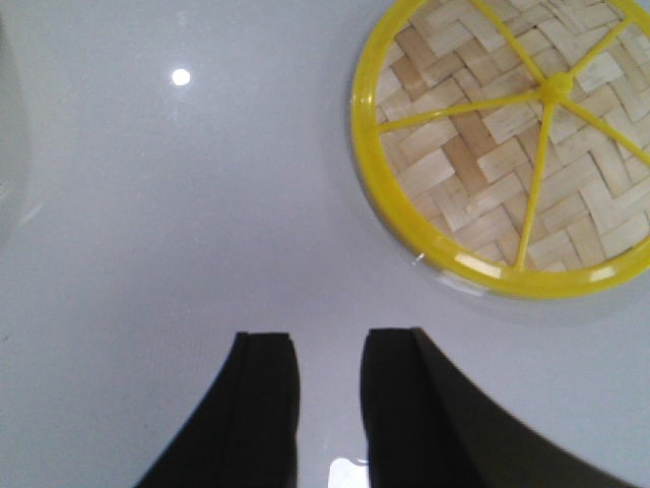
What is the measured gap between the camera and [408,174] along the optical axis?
0.287 m

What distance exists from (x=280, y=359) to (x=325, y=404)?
0.196 m

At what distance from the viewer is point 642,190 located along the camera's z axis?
0.944ft

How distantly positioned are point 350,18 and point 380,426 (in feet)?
1.010

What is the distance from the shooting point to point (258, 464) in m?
0.073

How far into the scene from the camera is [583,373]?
29.2 cm

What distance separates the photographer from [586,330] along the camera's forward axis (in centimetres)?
29.7

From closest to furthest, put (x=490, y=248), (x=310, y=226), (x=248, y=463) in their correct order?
(x=248, y=463) → (x=490, y=248) → (x=310, y=226)

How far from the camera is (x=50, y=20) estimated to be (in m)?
0.327

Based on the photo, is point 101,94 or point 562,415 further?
point 101,94

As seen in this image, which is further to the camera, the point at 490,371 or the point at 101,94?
the point at 101,94

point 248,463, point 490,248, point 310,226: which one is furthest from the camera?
point 310,226

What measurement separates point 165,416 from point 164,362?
2.8 cm

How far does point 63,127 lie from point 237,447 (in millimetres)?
293

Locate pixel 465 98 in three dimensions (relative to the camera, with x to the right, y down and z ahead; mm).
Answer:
(83, -77, 289)

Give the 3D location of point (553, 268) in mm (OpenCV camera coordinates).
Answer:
(129, 20, 282)

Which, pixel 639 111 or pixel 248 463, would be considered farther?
pixel 639 111

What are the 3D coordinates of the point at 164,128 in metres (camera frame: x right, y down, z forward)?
(-0.098, -0.065, 0.313)

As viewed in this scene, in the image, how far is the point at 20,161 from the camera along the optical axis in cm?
30.4

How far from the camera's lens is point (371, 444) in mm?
86

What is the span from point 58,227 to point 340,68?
0.200 m

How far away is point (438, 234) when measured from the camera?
0.927ft

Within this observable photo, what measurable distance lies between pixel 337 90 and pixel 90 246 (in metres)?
0.179
